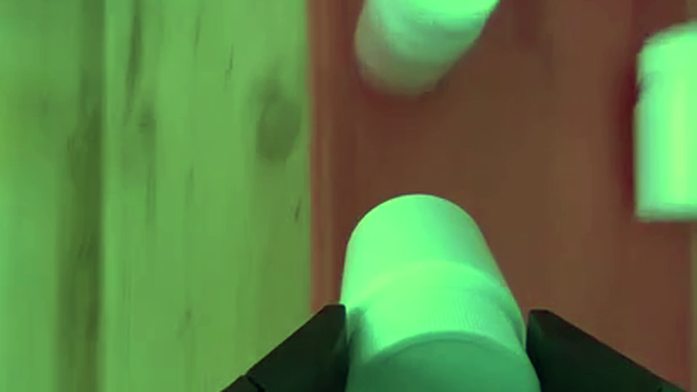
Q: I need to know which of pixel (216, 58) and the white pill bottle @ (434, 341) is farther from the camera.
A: Pixel (216, 58)
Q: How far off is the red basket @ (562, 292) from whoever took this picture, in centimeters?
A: Approx. 23 centimetres
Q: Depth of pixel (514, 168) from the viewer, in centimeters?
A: Approx. 24 centimetres
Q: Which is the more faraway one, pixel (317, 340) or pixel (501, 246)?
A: Pixel (501, 246)
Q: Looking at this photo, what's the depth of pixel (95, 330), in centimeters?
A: Approx. 21 centimetres
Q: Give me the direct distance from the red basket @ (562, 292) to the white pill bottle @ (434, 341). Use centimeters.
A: Approx. 17 centimetres
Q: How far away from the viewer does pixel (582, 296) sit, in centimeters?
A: Approx. 23 centimetres
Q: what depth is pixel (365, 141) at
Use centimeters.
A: Approx. 23 centimetres
